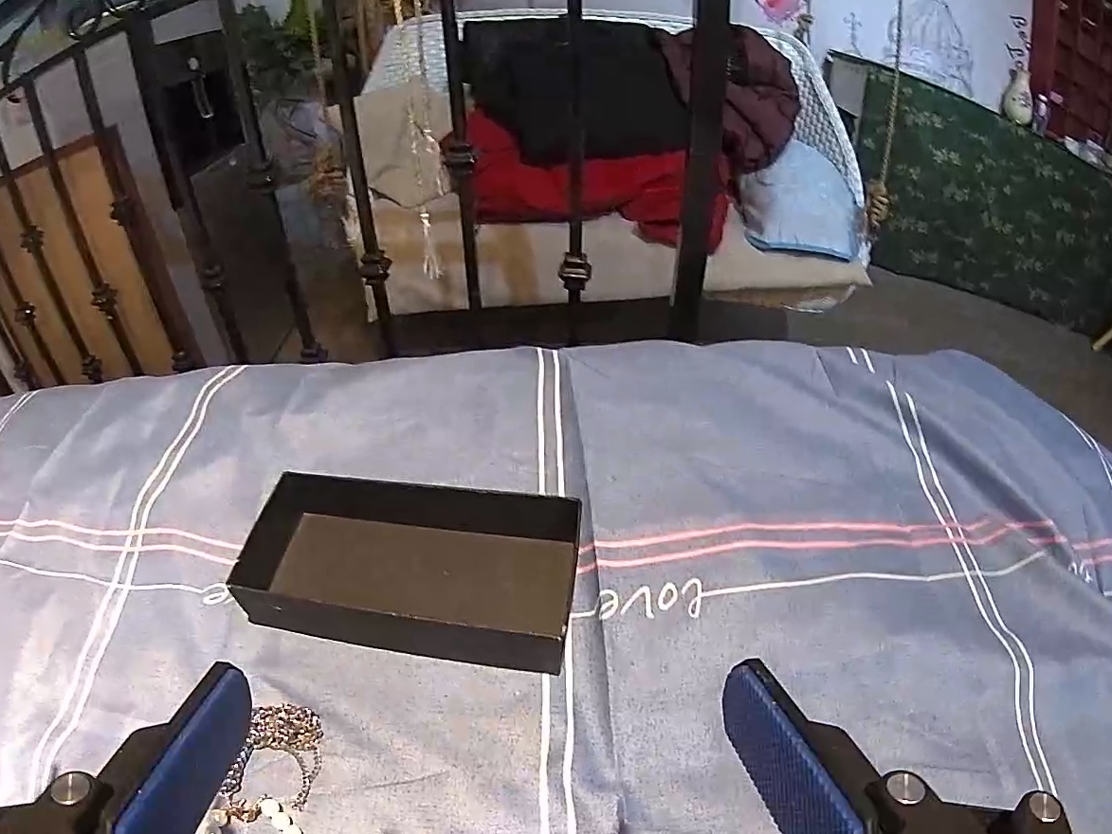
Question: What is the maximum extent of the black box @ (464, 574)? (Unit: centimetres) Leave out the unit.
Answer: 20.7

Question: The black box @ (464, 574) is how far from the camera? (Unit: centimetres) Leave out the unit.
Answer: 35.9

